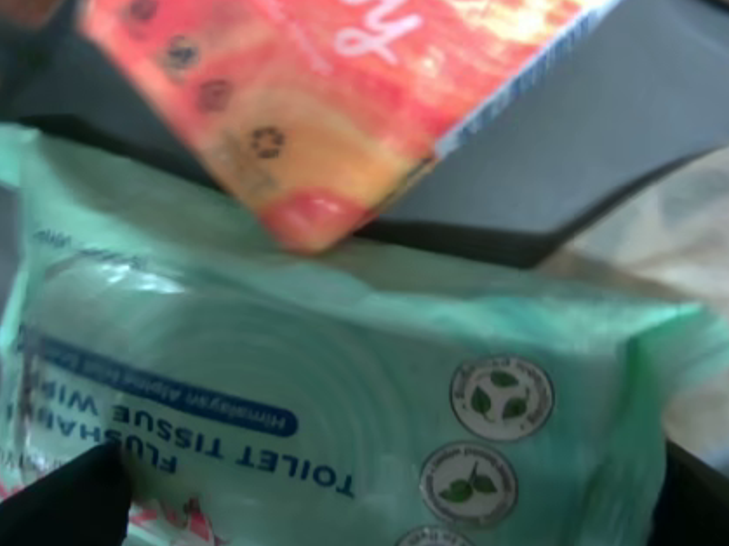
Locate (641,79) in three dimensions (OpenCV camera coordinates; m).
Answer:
(0.049, -0.034, 0.100)

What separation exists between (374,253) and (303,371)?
2.4 centimetres

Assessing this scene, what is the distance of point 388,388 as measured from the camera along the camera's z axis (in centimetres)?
8.7

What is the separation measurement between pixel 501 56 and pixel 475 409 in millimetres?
52

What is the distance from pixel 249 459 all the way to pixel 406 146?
5.4 cm

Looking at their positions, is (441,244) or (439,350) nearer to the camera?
(439,350)

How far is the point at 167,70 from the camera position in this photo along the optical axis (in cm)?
8.7

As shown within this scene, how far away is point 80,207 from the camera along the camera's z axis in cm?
9.2

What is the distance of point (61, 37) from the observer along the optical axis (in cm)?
9.6

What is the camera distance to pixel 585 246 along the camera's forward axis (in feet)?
0.333

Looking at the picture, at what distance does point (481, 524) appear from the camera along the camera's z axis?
0.282 ft

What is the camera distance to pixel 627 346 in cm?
8.7

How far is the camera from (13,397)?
0.317 ft

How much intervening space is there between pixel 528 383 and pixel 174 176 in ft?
0.237

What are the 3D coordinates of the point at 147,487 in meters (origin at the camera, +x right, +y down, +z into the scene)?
(-0.036, 0.035, 0.091)

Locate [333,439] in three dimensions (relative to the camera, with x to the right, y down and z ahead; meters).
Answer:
(-0.005, 0.026, 0.087)

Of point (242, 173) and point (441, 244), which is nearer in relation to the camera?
point (242, 173)

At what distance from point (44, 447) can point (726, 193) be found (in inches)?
4.86

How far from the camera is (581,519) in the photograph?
0.087 m

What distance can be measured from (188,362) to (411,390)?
3.5 centimetres
